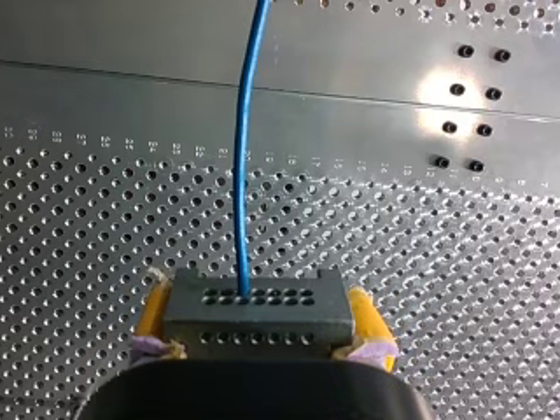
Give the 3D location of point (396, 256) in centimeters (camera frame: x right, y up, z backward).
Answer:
(10.6, -4.3, -48.8)

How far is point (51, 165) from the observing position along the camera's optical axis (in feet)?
1.466

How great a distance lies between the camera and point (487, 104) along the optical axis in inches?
17.86

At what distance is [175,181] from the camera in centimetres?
45.9

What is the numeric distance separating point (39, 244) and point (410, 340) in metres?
0.359

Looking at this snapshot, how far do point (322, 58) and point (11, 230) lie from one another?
0.311 metres

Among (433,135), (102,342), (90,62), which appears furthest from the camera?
(102,342)

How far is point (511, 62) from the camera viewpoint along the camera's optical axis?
1.459 feet

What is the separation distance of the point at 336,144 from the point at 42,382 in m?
0.367

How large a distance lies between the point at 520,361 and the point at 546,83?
0.264 metres

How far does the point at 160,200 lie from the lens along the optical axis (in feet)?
1.513

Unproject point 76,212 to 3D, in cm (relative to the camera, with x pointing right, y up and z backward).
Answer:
(-18.1, -0.2, -45.9)

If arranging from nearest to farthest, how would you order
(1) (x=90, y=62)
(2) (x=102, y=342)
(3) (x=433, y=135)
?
1. (1) (x=90, y=62)
2. (3) (x=433, y=135)
3. (2) (x=102, y=342)

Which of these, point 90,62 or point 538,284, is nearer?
point 90,62

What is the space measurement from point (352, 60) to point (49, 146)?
26.3 cm

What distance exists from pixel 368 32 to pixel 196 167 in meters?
0.178

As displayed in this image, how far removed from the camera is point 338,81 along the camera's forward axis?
44.1cm

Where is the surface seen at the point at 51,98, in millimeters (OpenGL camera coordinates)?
(-189, 92, -432)

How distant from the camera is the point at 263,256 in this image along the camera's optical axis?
0.481m

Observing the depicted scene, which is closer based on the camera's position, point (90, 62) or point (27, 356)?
point (90, 62)

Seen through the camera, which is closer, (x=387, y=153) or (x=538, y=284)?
(x=387, y=153)

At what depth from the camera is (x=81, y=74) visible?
1.403 feet

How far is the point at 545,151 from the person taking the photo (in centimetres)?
46.8
